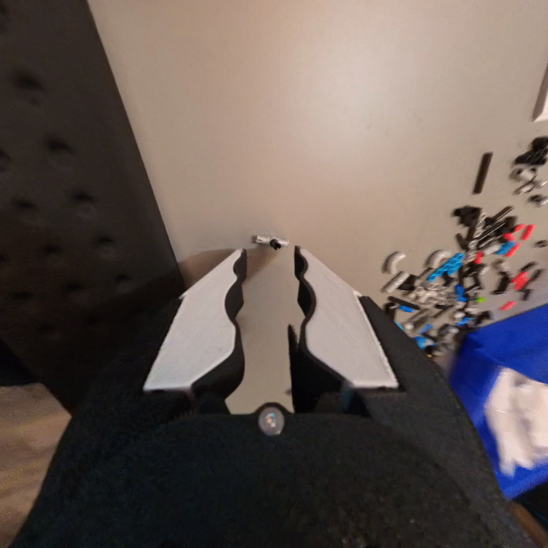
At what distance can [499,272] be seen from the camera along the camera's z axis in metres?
0.255

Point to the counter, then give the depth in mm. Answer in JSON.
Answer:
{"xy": [296, 118], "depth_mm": 138}

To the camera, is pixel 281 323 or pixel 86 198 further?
pixel 281 323

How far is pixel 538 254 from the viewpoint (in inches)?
10.28

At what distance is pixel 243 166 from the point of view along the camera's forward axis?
14.0 centimetres

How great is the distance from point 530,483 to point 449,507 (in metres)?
0.469

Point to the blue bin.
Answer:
(504, 385)

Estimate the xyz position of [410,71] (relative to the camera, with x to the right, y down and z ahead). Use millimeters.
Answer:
(85, -127, 144)

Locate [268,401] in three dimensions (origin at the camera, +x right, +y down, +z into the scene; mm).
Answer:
(-5, 133, 239)

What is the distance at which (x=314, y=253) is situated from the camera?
0.180 m

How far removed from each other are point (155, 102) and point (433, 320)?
306 millimetres

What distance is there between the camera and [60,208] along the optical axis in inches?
4.23

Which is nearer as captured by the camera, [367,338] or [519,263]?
[367,338]

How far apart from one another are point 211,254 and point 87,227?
67 millimetres

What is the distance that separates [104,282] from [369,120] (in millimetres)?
189

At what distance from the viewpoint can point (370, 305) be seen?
0.296ft

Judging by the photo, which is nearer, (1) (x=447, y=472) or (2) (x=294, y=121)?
(1) (x=447, y=472)

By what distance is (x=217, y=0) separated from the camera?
108 mm

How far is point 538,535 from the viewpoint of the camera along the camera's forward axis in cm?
233.2
